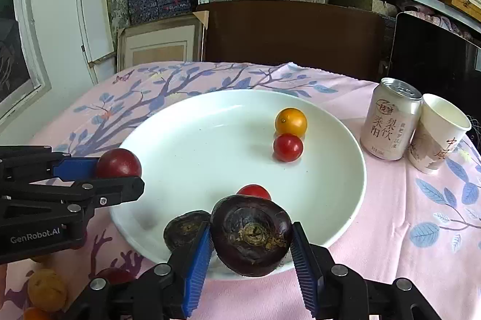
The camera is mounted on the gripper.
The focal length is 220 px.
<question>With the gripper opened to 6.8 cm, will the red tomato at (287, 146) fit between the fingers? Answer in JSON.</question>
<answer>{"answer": true}</answer>
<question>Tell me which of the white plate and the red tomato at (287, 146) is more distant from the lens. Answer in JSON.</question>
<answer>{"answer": "white plate"}</answer>
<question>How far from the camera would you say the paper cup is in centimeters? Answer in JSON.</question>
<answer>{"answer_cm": 18.7}</answer>
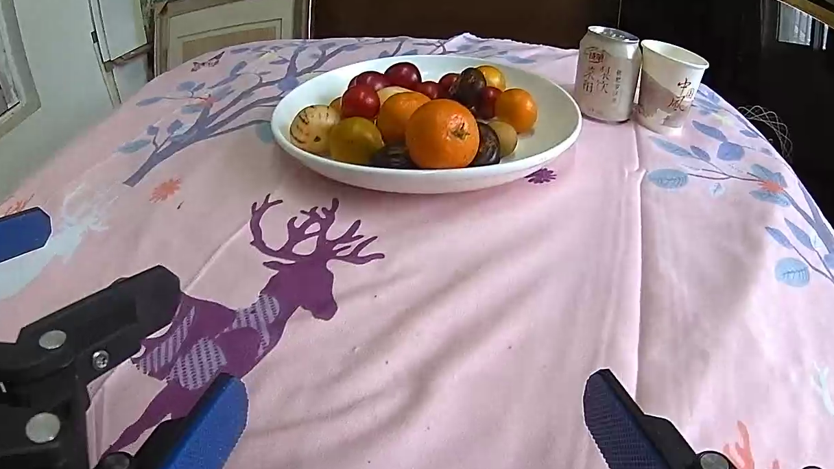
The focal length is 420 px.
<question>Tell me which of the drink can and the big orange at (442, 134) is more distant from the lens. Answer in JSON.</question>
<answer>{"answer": "drink can"}</answer>
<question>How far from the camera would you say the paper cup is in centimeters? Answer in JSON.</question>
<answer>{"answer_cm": 31.6}</answer>
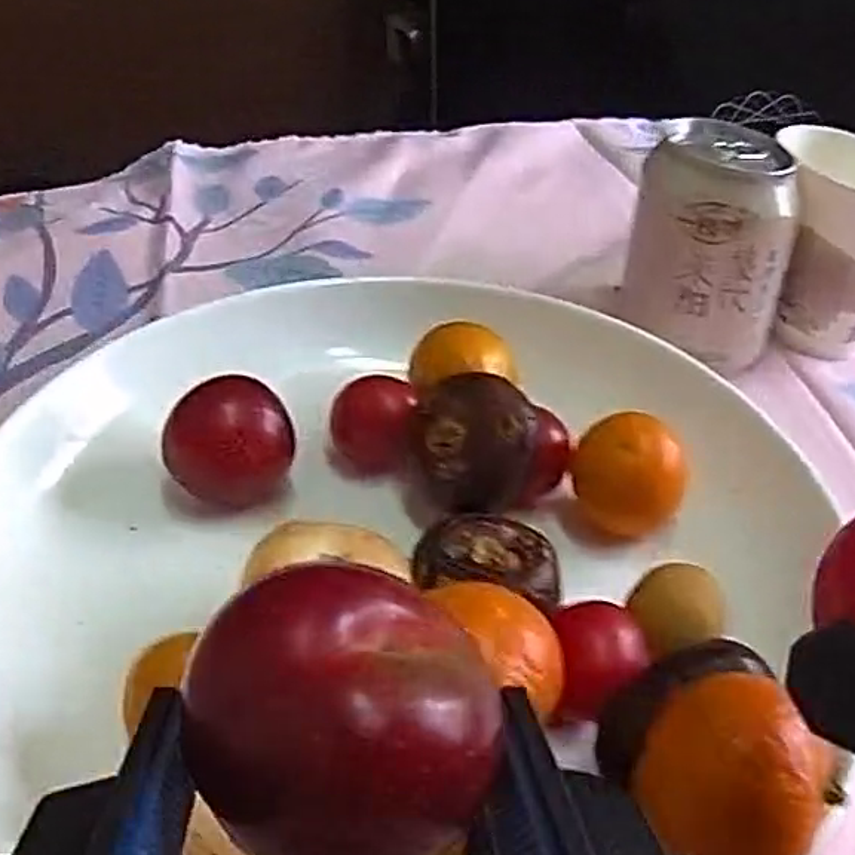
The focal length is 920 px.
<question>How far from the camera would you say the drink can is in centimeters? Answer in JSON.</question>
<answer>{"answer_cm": 29.3}</answer>
